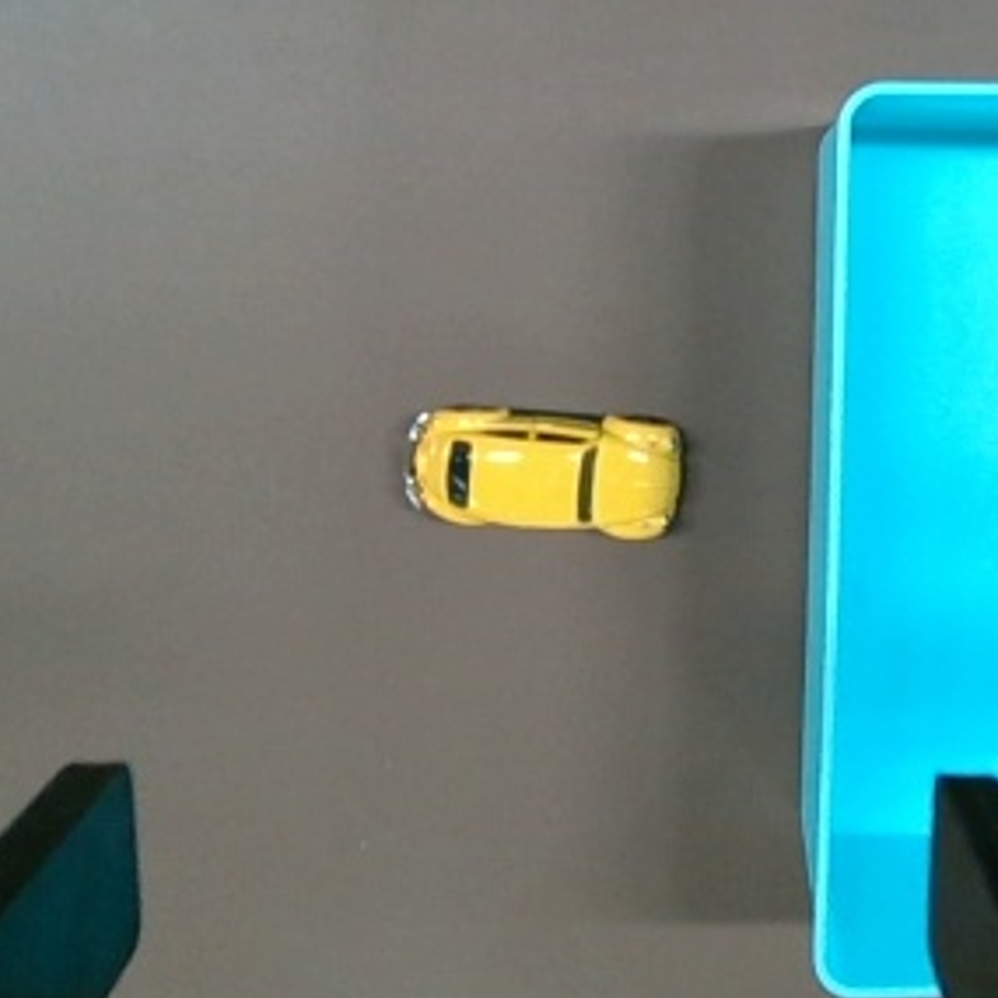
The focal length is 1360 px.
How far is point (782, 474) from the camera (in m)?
0.56
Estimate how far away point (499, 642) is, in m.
0.56
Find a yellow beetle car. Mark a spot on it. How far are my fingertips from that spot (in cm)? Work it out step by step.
Where the fingertips would meet: pixel (545, 803), depth ≈ 16.4 cm
Yellow beetle car: pixel (541, 474), depth ≈ 52.9 cm
Ahead = object depth − fingertip depth = 52.9 − 16.4 = 36.5 cm
Right of the fingertips ≈ -2.6 cm
Down from the fingertips ≈ 0.4 cm
Total distance = √(ahead² + right² + down²) = √(36.5² + (-2.6)² + 0.4²) = 36.6 cm
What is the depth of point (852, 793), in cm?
57.0
